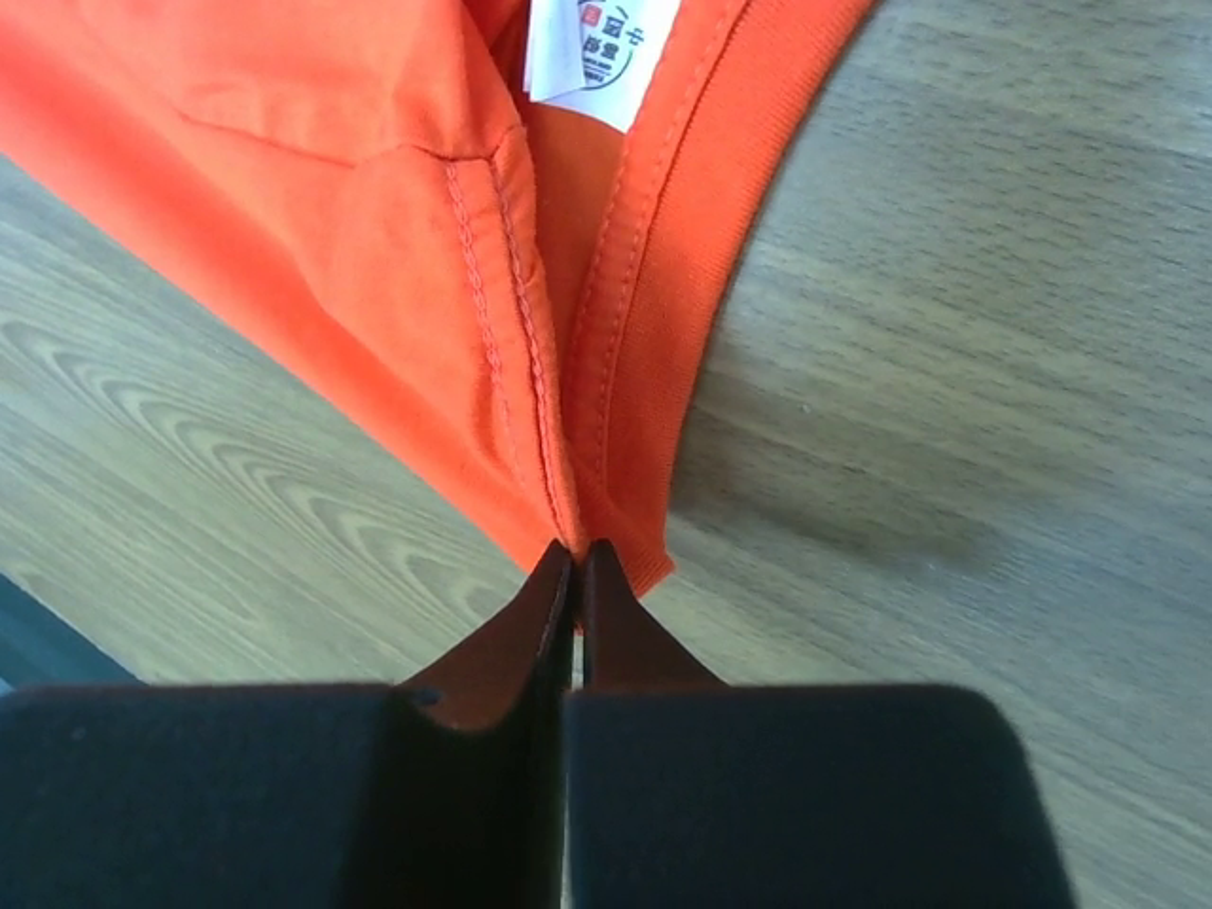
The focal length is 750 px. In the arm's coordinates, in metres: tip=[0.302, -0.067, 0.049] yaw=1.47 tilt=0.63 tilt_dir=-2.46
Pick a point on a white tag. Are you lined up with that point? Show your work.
White tag: at (601, 44)
Spot straight below the gripper: (630, 510)
Gap right in the picture ≈ -0.008 m
Gap up in the picture ≈ 0.092 m
Picture right, in the arm's axes = (cos(yaw), sin(yaw)) = (cos(1.47), sin(1.47)) = (0.101, 0.995)
Picture up, in the arm's axes = (-sin(yaw), cos(yaw)) = (-0.995, 0.101)
Move = gap right × picture right + gap up × picture up = -0.008 × (0.101, 0.995) + 0.092 × (-0.995, 0.101) = (-0.092, 0.001) m
Goal = tip + move = (0.302, -0.067) + (-0.092, 0.001) = (0.210, -0.066) m
Distance to move = √((-0.092)² + 0.001²) = 0.092 m
Lined up (within 0.02 m)? 0.092 ≥ 0.02, so no
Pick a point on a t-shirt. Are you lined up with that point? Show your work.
T-shirt: at (320, 173)
Spot straight below the gripper: (630, 510)
Gap right in the picture ≈ -0.073 m
Gap up in the picture ≈ 0.069 m
Picture right, in the arm's axes = (cos(yaw), sin(yaw)) = (cos(1.47), sin(1.47)) = (0.101, 0.995)
Picture up, in the arm's axes = (-sin(yaw), cos(yaw)) = (-0.995, 0.101)
Move = gap right × picture right + gap up × picture up = -0.073 × (0.101, 0.995) + 0.069 × (-0.995, 0.101) = (-0.076, -0.066) m
Goal = tip + move = (0.302, -0.067) + (-0.076, -0.066) = (0.226, -0.133) m
Distance to move = √((-0.076)² + (-0.066)²) = 0.101 m
Lined up (within 0.02 m)? 0.101 ≥ 0.02, so no
